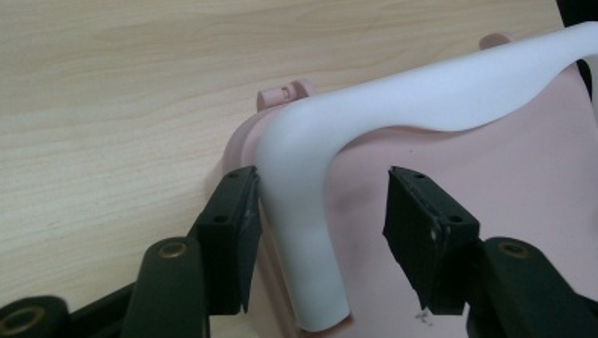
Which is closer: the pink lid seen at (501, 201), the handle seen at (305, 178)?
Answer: The handle, by the look of it.
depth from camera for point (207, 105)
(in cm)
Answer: It's roughly 26.2 cm from the lens.
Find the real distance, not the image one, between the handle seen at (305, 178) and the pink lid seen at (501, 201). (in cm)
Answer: 11.2 cm or so.
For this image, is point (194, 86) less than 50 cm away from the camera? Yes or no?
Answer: Yes
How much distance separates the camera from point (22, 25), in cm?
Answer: 22.2 cm.
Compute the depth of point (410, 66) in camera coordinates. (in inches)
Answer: Roughly 13.4 in from the viewpoint.
